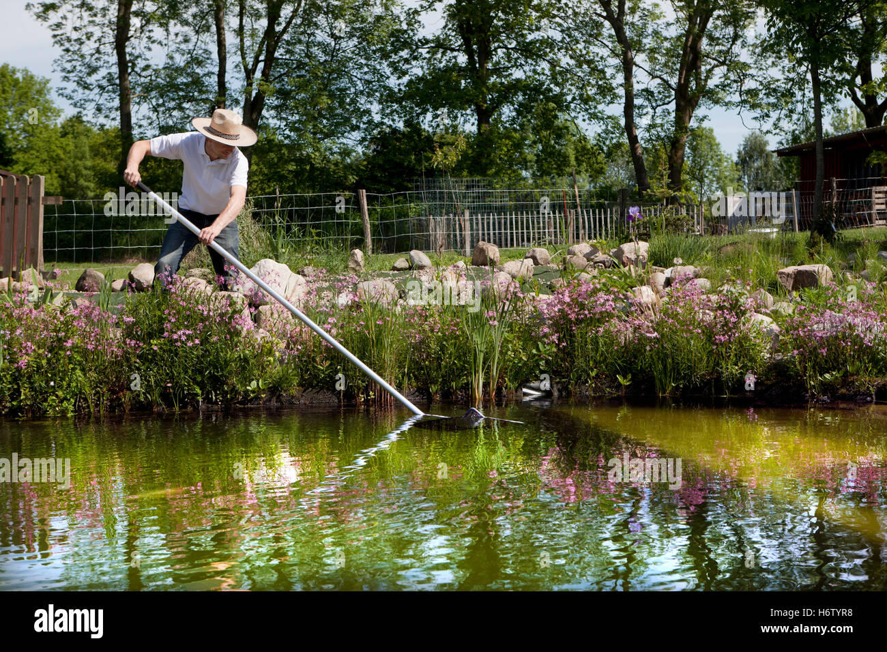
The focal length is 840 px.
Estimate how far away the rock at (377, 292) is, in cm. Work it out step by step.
Endpoints: (358, 284), (397, 298)
Actual size ≈ 37.8 cm
Apparent size = √((397 - 358)² + (298 - 284)²) = 41 px
Depth = focal length · actual size / apparent size = 840 · 37.8 / 41 = 774.4 cm
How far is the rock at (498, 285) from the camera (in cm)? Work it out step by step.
Endpoints: (481, 284), (515, 284)
Actual size ≈ 30.4 cm
Apparent size = 515 - 481 = 34 px
Depth = focal length · actual size / apparent size = 840 · 30.4 / 34 = 751.1 cm
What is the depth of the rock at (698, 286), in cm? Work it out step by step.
Endpoints: (686, 283), (711, 288)
Actual size ≈ 24.5 cm
Apparent size = √((711 - 686)² + (288 - 283)²) = 25 px
Depth = focal length · actual size / apparent size = 840 · 24.5 / 25 = 823.2 cm
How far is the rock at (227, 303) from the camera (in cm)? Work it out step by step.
Endpoints: (211, 301), (247, 301)
Actual size ≈ 30.0 cm
Apparent size = 247 - 211 = 36 px
Depth = focal length · actual size / apparent size = 840 · 30.0 / 36 = 700.0 cm
